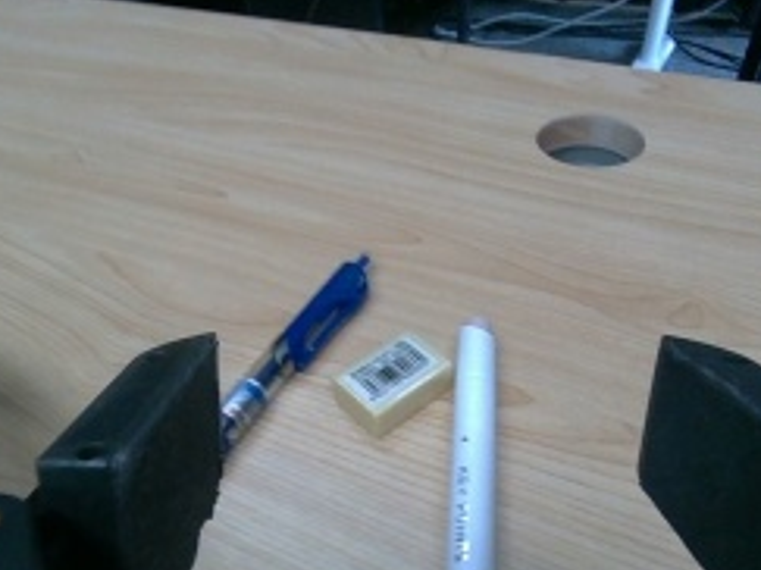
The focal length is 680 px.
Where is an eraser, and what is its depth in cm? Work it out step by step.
Pixel: (396, 380)
Edge pixels: (350, 414), (436, 351)
Apparent size = sqrt((436 - 350)^2 + (414 - 351)^2) = 107 px
Actual size ≈ 3.4 cm
Depth = focal length * actual size / apparent size = 680 * 3.4 / 107 = 21.6 cm
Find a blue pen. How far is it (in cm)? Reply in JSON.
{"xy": [330, 308], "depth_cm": 24.3}
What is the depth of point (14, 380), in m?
0.242
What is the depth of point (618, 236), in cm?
27.1
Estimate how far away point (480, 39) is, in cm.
178.5
